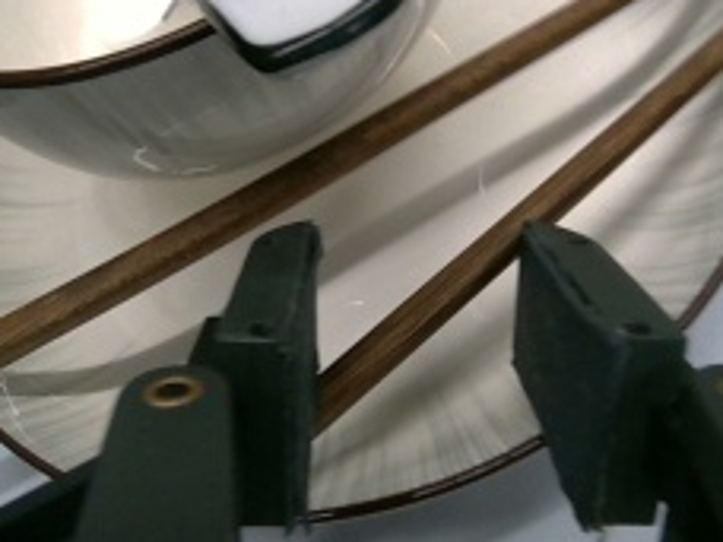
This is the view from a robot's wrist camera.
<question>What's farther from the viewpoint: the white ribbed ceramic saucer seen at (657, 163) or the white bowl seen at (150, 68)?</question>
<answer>white ribbed ceramic saucer</answer>
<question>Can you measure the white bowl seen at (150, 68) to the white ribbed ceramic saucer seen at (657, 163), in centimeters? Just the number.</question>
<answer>9.7</answer>
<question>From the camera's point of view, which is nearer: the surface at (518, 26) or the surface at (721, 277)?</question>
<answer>surface at (721, 277)</answer>
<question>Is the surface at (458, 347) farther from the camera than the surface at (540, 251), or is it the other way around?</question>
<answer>surface at (458, 347)</answer>
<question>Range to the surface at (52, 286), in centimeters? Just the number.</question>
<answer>15.6</answer>
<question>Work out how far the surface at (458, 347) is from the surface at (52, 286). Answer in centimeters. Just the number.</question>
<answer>9.3</answer>
